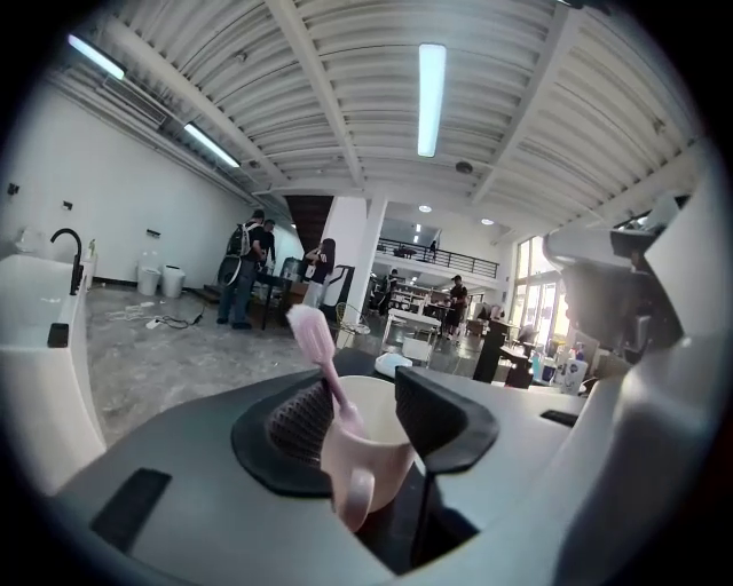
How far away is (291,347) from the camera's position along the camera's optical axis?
2173 millimetres

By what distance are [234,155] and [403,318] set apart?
4183 mm

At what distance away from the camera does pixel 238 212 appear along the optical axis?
3686mm

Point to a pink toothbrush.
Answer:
(314,340)

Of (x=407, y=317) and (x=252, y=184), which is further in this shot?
(x=252, y=184)

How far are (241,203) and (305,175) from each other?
213.3cm

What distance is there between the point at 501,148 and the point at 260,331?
12.910 feet

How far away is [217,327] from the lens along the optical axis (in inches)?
75.94

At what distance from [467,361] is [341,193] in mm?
3598

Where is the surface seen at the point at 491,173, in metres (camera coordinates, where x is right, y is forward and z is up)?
(1.538, 1.573, 1.361)

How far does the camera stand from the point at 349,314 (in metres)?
2.62

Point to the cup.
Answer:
[373, 444]

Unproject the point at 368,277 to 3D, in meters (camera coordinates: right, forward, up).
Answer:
(0.065, 2.711, 0.137)

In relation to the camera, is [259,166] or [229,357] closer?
[229,357]

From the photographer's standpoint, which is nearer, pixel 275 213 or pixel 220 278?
pixel 220 278

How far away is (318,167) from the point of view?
2.64m

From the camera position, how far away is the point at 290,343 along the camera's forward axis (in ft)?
7.43

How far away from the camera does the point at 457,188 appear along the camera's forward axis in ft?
7.68

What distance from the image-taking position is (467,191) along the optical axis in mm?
2323
